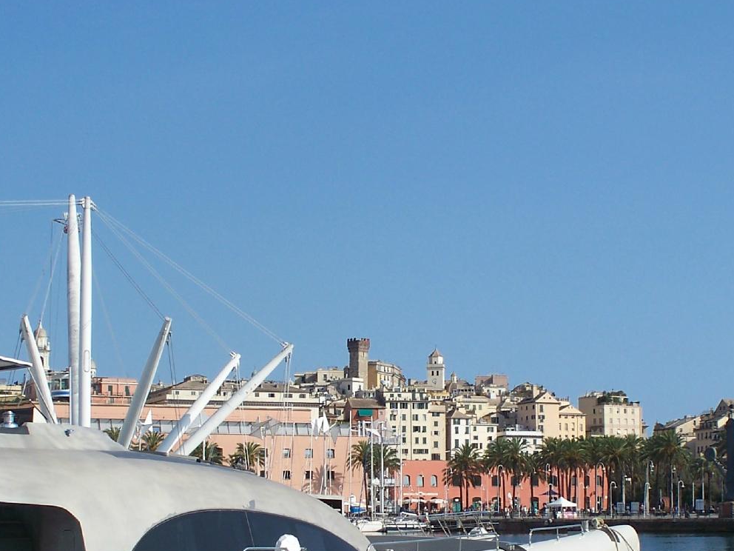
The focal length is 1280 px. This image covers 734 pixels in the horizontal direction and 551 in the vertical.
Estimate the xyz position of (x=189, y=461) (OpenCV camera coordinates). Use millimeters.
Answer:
(-2376, 2486, 17037)

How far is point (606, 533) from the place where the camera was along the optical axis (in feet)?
67.8

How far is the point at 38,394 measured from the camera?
3445cm

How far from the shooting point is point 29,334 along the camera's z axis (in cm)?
3385

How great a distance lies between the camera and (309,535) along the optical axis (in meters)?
16.0

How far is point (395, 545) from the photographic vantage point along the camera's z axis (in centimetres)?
2127

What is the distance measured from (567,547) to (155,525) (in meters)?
7.38

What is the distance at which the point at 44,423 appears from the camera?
15.7 meters

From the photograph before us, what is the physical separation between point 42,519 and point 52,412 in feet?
59.7

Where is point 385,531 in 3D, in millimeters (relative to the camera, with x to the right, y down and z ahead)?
(923, 12608, 62135)

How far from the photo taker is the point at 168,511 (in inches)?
568

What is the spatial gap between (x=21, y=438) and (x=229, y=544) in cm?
270

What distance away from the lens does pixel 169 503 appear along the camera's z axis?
14520 mm

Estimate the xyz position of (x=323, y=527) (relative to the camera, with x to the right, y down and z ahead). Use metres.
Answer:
(-0.57, 3.29, 16.50)

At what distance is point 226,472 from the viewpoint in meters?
16.3
